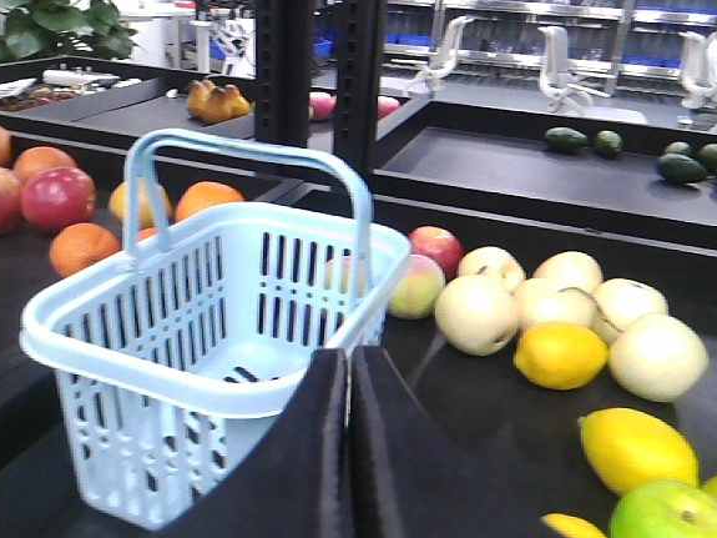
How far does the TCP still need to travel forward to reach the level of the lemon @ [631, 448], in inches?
10.6 inches

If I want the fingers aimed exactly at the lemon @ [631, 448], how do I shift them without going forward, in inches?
Right 8.4 inches and down 9.4 inches

